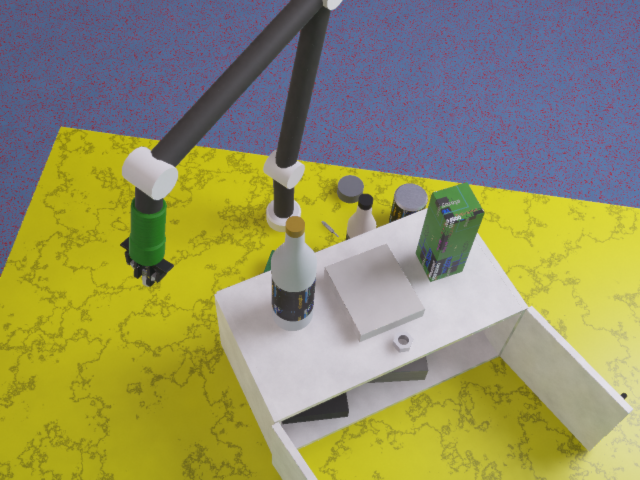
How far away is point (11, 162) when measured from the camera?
2.966m

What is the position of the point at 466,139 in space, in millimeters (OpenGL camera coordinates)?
(550, 378, -3111)

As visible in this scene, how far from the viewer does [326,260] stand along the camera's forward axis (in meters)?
1.587

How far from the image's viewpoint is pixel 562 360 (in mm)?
1538

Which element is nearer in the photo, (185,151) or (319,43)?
(185,151)

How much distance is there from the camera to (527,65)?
3.325 meters

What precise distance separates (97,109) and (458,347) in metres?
1.920

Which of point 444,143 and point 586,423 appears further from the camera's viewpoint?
point 444,143

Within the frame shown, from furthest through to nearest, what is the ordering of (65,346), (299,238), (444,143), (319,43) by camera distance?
(444,143), (65,346), (319,43), (299,238)

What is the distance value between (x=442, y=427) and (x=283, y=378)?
386 mm

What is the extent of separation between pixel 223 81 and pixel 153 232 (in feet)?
0.892

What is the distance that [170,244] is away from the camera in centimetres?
184.6

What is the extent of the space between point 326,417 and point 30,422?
1.900ft

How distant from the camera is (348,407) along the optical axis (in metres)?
1.617

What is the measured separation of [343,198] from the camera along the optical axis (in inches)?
75.44

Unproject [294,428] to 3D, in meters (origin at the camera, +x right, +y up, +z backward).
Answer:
(-0.050, -0.370, -1.624)

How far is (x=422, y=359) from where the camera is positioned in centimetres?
165.9
